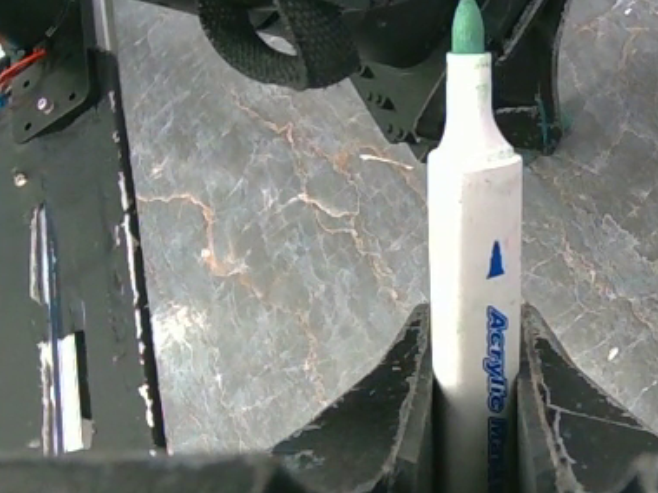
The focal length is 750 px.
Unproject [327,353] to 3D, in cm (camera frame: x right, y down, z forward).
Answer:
(0.1, 5.1, 36.5)

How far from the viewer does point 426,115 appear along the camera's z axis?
251mm

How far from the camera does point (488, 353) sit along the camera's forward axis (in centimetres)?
10.2

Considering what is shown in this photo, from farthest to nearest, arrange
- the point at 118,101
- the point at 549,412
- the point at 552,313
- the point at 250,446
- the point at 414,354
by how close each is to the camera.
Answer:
the point at 118,101 > the point at 250,446 > the point at 552,313 > the point at 414,354 > the point at 549,412

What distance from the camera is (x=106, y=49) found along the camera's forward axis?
55.9 cm

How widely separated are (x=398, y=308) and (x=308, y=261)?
0.062 m

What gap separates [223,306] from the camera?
1.354 ft

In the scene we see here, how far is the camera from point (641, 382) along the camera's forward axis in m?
0.275

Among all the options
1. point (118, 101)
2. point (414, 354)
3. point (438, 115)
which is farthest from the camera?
point (118, 101)

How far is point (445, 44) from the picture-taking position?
0.241 m

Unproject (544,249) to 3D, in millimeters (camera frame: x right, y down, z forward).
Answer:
(94, 1, 317)

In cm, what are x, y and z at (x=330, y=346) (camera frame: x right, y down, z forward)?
(0.2, 4.7, 36.5)

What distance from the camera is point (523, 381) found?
10.1cm

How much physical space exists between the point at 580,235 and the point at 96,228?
0.305 metres

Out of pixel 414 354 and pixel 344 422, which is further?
pixel 414 354

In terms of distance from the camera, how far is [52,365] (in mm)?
466

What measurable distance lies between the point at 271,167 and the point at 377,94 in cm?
16.6

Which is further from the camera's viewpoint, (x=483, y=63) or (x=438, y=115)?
(x=438, y=115)

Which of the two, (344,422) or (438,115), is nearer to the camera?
(344,422)

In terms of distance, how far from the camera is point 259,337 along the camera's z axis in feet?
1.283

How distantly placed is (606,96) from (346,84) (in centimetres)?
15.0

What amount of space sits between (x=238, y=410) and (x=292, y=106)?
16.9 cm

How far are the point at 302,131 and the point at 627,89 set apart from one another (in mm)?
181
